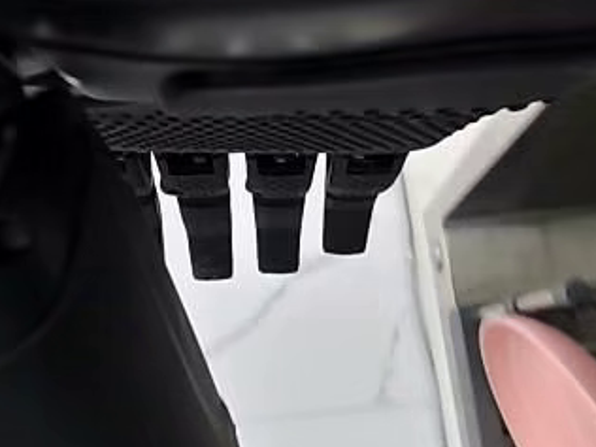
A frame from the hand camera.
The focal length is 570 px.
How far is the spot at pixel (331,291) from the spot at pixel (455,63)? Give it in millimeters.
536
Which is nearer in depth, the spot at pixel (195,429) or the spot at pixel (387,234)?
spot at pixel (195,429)
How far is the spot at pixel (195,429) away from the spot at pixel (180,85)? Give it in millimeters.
40
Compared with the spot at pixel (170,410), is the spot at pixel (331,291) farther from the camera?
Yes
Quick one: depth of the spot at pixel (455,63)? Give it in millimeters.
62
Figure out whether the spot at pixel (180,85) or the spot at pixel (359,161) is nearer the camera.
spot at pixel (180,85)
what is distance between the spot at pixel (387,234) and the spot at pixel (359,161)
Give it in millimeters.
461
